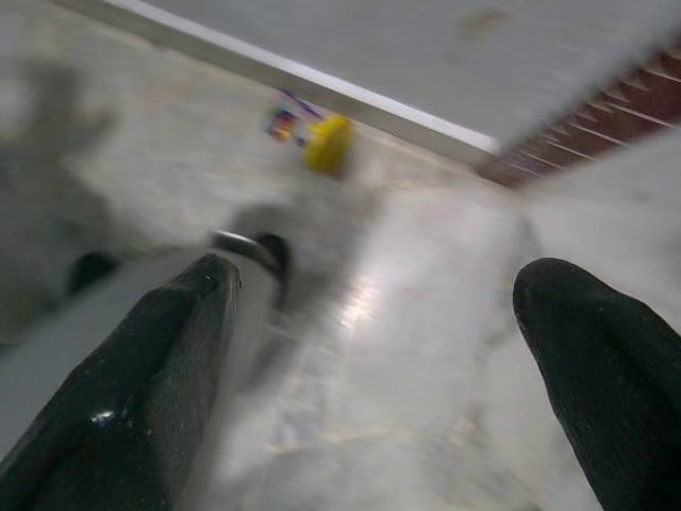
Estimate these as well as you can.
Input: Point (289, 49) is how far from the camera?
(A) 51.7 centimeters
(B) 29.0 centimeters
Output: A
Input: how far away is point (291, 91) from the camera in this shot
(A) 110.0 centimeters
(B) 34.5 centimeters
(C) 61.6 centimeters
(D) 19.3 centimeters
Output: C
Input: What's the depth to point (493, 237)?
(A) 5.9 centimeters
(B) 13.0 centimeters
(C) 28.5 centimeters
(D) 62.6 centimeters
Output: D
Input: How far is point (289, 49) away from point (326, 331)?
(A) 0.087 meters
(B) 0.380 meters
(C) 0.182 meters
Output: B
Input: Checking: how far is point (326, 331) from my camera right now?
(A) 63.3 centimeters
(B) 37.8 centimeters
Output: A
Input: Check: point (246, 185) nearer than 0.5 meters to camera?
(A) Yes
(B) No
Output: B
